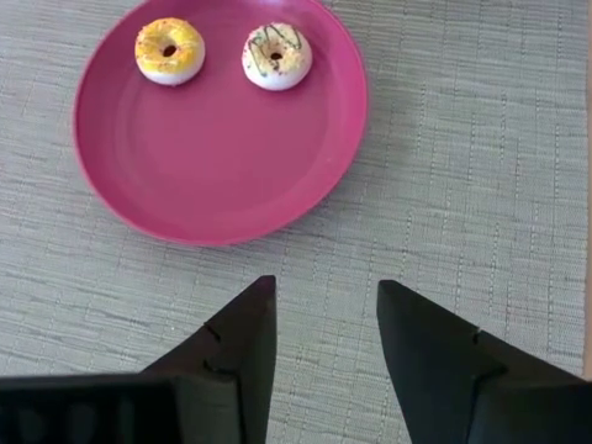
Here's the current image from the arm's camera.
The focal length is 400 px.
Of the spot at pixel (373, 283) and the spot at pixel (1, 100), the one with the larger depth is the spot at pixel (1, 100).
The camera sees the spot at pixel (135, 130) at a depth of 289 mm.
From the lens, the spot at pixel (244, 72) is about 296 mm away.
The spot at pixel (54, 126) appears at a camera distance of 303 mm.
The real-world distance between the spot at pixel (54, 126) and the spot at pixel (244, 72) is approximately 151 mm.
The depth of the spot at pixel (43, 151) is 299 mm.
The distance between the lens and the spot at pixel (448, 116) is 281 mm.
